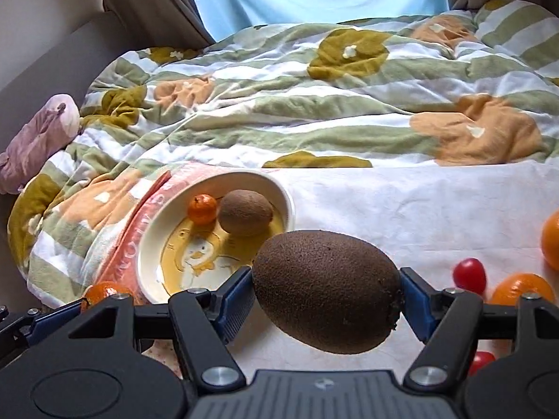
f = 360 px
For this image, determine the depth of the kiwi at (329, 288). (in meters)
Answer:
0.115
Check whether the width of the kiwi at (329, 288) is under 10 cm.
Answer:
yes
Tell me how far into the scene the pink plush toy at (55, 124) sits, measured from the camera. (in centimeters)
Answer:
91.4
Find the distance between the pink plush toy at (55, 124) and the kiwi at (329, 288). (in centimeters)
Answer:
121.8
